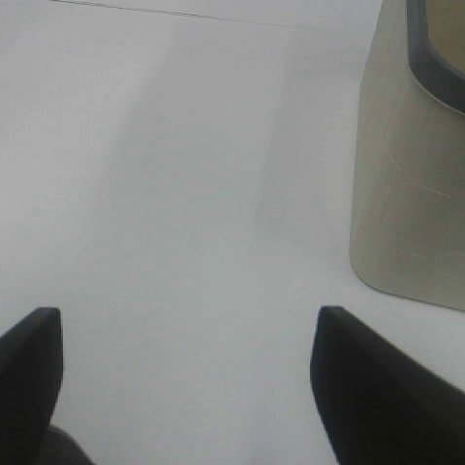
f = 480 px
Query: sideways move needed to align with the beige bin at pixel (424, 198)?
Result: Looks like 15.7 cm to the right.
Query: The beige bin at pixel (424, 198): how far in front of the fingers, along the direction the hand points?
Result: It's 19.3 cm.
